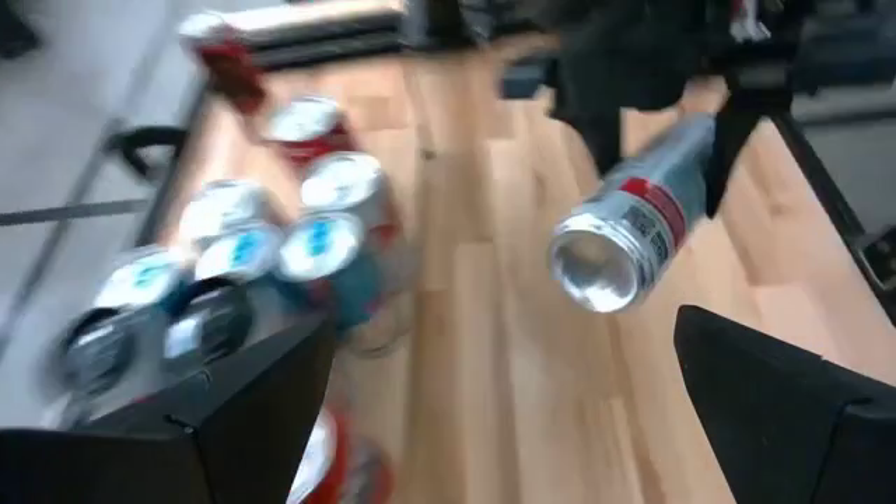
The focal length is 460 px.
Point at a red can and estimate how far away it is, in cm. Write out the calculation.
Location: (310, 135)
Endpoints: (280, 149), (343, 112)
Span in the image = √((343 - 280)² + (149 - 112)²) = 73 px
Physical span ≈ 5.8 cm
Depth = focal length × physical span / span in the image = 460 × 5.8 / 73 = 36.5 cm
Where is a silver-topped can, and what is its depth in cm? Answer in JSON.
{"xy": [328, 263], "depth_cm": 27.0}
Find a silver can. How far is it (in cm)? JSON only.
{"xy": [620, 237], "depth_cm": 20.8}
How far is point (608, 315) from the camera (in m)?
0.412
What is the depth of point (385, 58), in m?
0.671
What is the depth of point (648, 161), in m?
0.248
